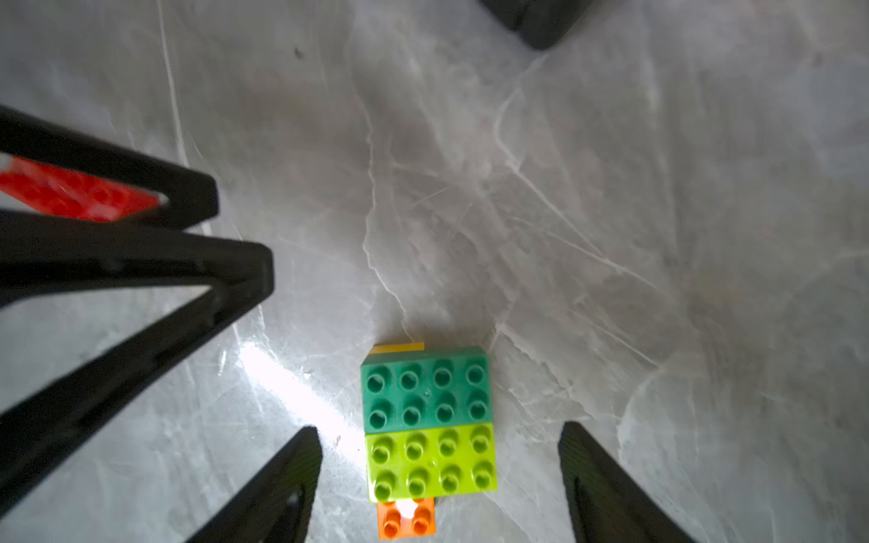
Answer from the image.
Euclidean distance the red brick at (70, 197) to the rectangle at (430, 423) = 9 in
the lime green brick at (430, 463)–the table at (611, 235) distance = 6 in
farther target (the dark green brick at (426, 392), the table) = the table
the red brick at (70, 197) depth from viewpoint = 6 in
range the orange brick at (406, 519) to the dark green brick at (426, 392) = 3 in
